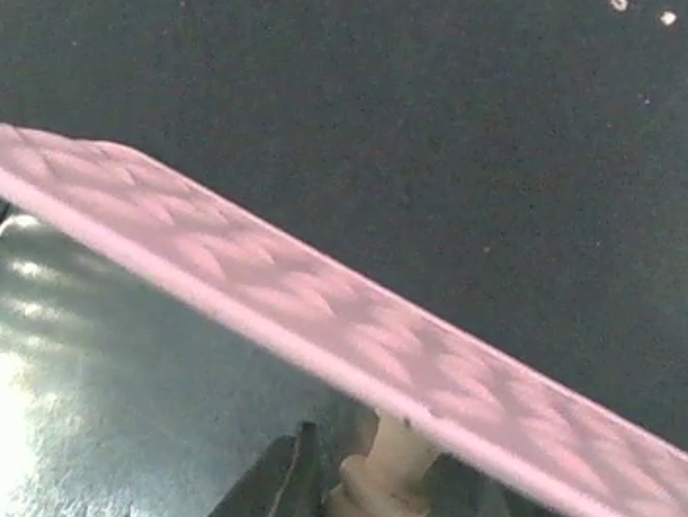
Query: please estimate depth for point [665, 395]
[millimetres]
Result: Roughly 100 mm.
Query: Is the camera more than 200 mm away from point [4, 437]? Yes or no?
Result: No.
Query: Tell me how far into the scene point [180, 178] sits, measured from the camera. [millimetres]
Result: Roughly 108 mm.
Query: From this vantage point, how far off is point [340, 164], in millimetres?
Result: Roughly 105 mm.
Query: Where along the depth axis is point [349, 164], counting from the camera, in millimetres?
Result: Roughly 105 mm.
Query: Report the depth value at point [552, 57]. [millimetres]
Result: Roughly 100 mm.
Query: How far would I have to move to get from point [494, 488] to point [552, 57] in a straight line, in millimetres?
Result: Roughly 56 mm.
